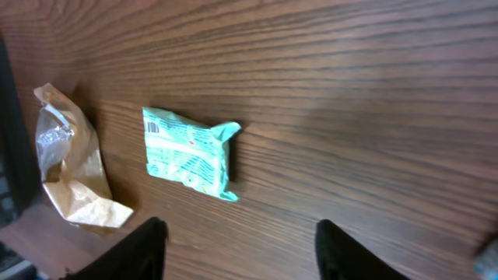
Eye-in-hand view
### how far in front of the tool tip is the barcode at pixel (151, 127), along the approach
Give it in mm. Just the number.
161

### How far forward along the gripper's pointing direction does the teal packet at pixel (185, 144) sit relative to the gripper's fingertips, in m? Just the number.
0.137

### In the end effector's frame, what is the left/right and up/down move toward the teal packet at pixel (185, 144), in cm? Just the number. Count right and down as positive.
(-5.7, 3.0)

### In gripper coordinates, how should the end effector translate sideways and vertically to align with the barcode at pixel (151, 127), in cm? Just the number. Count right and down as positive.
(-9.6, 2.3)

